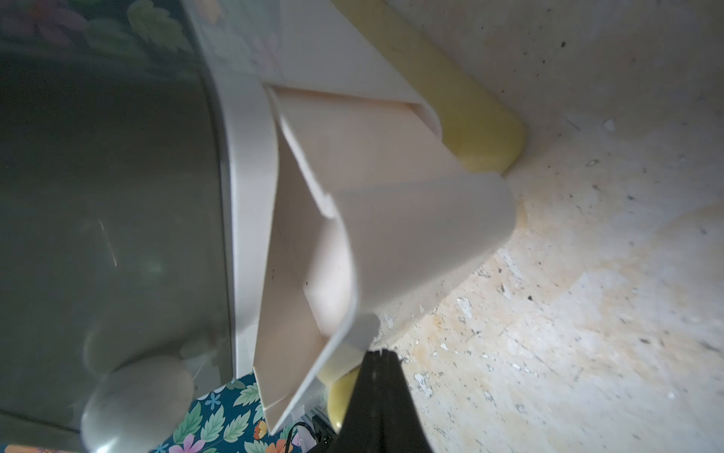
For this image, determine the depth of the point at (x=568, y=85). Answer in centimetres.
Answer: 12.3 cm
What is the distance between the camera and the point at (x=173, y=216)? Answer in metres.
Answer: 0.055 m
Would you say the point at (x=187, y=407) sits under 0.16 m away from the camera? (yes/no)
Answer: Yes
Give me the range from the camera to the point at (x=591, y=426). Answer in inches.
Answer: 5.5 in
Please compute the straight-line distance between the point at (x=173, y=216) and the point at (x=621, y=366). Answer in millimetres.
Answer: 192 mm
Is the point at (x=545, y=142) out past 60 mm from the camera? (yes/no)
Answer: Yes
